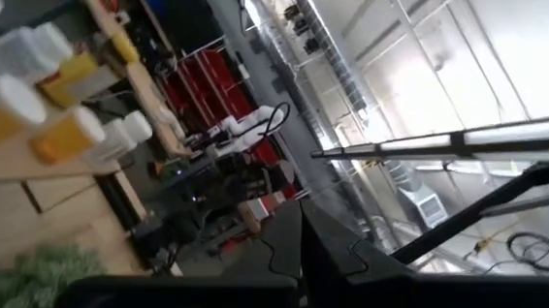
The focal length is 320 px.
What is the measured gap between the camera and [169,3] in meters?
4.747

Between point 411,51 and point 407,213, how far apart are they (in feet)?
8.169

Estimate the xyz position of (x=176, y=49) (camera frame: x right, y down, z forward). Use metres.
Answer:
(-1.490, -1.574, 4.760)

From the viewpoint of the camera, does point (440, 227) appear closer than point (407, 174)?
Yes

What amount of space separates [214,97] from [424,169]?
318.9 cm

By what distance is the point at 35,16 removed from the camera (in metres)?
2.485

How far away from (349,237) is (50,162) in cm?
39.4

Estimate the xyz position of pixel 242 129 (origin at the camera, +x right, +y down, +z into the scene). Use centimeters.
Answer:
(-26.2, -20.3, 261.7)

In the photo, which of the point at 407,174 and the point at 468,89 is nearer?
the point at 468,89

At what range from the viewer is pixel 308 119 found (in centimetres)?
536.6

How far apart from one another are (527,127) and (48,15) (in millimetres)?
3387

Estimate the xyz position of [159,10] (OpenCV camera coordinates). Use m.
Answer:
(-1.717, -2.148, 4.696)

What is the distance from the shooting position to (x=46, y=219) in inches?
20.71

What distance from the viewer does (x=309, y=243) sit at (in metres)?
0.083

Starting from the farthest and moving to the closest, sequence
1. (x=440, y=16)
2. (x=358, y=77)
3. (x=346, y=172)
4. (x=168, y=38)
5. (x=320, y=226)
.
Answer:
(x=346, y=172)
(x=168, y=38)
(x=358, y=77)
(x=440, y=16)
(x=320, y=226)

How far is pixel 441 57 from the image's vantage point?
2.921 metres

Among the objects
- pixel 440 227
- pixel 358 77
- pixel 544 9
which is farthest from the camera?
pixel 358 77

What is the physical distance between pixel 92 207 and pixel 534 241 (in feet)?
9.270

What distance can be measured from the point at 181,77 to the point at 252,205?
9.239 ft

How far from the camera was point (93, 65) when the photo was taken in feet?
1.420

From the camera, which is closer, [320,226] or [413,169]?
[320,226]

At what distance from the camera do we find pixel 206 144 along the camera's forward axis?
8.681 ft

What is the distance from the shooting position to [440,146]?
89.59 inches
